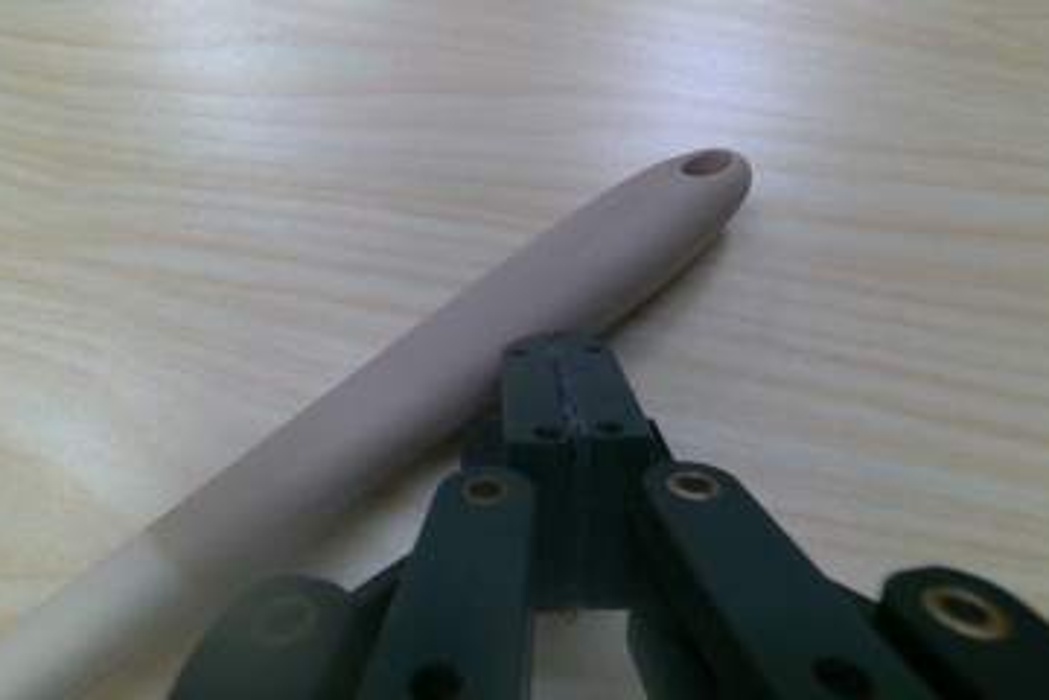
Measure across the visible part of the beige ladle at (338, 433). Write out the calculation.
True span ≈ 1.5 cm
Edges: (316, 402), (378, 487)
Span in the image = √((378 - 316)² + (487 - 402)²) = 105 px
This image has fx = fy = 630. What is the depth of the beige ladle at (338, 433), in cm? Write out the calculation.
Distance from the camera = focal length · true span / span in the image = 630 · 1.5 / 105 = 9.0 cm
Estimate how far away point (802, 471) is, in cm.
11.2
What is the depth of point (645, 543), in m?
0.071
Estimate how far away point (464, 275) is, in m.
0.131
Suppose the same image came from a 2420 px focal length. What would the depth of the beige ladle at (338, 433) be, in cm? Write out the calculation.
Distance from the camera = focal length · true span / span in the image = 2420 · 1.5 / 105 = 34.6 cm
